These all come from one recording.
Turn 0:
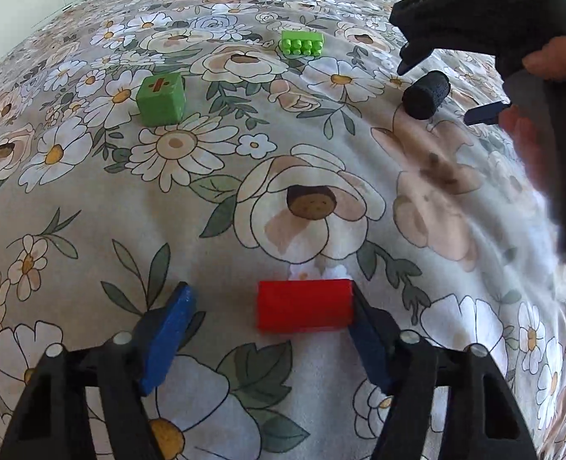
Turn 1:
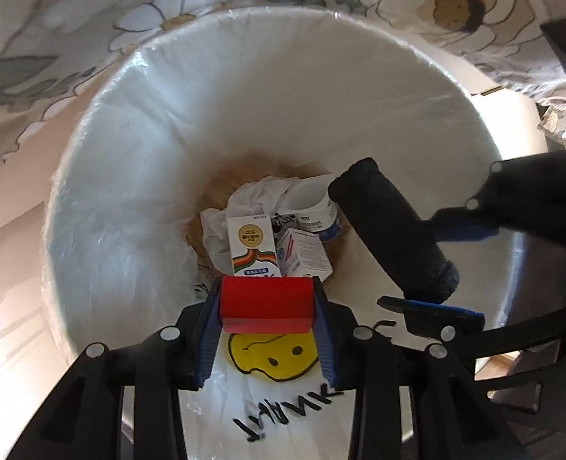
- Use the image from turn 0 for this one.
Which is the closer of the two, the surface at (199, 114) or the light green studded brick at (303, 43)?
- the surface at (199, 114)
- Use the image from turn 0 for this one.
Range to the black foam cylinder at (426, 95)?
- 17.1 centimeters
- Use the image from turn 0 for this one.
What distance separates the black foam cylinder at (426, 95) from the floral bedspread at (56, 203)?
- 29.0 centimeters
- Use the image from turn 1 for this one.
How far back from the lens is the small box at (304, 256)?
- 27.4 centimeters
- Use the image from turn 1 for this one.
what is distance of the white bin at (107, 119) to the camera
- 7.4 centimeters
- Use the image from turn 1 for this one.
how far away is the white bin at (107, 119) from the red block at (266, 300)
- 9.7 centimeters
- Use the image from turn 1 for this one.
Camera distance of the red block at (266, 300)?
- 10.2 centimeters
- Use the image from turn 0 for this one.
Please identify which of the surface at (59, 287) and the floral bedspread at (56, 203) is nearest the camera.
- the surface at (59, 287)
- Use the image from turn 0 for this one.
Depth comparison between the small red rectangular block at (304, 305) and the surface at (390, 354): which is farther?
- the small red rectangular block at (304, 305)
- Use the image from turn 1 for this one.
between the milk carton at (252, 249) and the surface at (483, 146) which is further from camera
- the milk carton at (252, 249)
